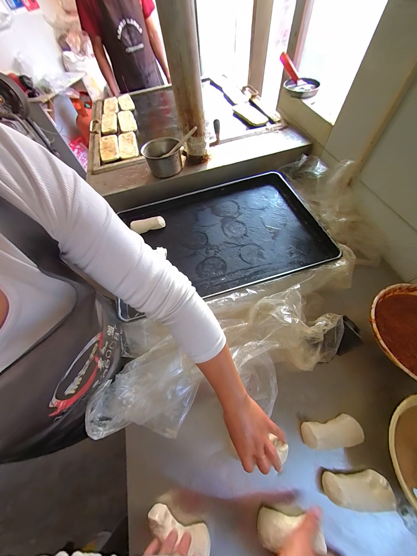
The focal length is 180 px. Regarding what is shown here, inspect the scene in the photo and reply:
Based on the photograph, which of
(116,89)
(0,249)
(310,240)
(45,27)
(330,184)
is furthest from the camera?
(45,27)

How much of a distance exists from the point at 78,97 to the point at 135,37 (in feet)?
3.463

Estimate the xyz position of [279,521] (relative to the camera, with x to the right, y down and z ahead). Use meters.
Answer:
(0.121, 0.413, 0.312)

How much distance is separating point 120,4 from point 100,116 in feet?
2.278

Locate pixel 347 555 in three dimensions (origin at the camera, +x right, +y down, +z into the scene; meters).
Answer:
(0.227, 0.451, 0.298)

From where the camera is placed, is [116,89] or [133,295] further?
[116,89]

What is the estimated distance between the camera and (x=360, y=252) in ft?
1.771

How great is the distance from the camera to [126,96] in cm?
94.9

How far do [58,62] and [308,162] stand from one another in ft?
8.091

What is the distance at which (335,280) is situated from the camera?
46.1 centimetres

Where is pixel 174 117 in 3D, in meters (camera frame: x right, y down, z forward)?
(-0.160, -0.746, 0.850)

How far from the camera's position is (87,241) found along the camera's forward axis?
0.672ft

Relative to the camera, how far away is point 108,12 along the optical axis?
1025mm

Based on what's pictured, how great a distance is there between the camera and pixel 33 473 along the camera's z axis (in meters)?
0.428

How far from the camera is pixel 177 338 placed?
308 mm

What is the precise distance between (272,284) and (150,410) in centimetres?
39.4

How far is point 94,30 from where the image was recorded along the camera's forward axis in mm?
1066

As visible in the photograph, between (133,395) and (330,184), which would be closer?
(133,395)

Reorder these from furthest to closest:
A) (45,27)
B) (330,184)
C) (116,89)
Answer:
(45,27)
(116,89)
(330,184)

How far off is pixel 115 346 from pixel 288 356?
37.8 cm

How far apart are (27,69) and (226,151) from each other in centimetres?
196.5

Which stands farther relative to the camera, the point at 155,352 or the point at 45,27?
the point at 45,27

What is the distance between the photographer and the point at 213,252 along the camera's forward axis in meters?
0.549
